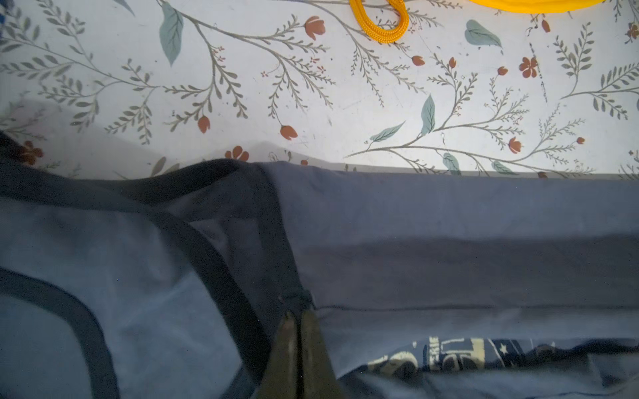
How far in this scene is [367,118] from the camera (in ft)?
0.520

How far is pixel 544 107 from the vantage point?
0.171 metres

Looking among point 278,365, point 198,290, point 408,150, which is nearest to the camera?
point 278,365

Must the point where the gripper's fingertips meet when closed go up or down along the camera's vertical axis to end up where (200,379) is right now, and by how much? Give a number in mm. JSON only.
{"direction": "down", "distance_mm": 53}

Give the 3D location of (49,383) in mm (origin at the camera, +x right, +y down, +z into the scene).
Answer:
(-148, 102, 130)

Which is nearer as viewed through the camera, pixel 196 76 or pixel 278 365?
pixel 278 365

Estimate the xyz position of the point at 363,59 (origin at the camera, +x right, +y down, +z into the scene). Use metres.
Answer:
(0.044, -0.093, 0.160)

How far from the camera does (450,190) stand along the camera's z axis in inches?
6.32

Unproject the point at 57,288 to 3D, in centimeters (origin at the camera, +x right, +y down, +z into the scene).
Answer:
(-14.6, 5.1, 13.3)

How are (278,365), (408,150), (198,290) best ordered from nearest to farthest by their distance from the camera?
1. (278,365)
2. (198,290)
3. (408,150)

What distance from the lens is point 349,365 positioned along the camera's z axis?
0.063 metres

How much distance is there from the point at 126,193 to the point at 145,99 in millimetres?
58

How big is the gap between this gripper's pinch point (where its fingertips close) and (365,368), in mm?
87

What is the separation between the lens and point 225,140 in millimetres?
150

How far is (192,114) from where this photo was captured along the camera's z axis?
5.86 inches

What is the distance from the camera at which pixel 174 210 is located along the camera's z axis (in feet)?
0.467

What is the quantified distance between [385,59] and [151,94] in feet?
0.535

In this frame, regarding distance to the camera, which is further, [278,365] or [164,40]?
[164,40]

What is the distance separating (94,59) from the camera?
0.145m

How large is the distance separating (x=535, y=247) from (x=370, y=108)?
0.514ft

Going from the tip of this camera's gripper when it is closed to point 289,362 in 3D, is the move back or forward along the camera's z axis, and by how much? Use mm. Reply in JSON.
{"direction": "back", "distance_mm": 30}

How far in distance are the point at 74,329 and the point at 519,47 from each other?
353 mm

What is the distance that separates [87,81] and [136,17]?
51mm

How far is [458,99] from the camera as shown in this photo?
0.541 ft

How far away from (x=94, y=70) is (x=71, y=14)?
1.50 inches

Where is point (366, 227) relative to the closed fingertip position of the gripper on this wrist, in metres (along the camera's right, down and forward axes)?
(0.044, -0.032, 0.058)
